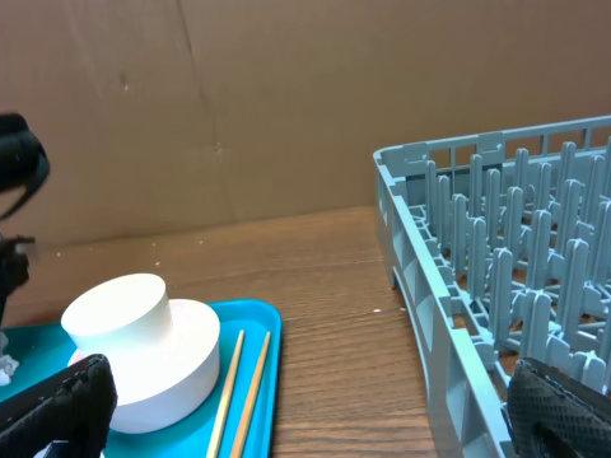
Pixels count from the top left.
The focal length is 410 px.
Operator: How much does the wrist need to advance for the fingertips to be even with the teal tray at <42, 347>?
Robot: 26.2 centimeters.
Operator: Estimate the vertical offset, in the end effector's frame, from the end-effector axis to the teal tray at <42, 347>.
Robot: It's 22.0 centimeters down in the gripper's frame.
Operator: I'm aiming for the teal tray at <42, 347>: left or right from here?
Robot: I'd say left.
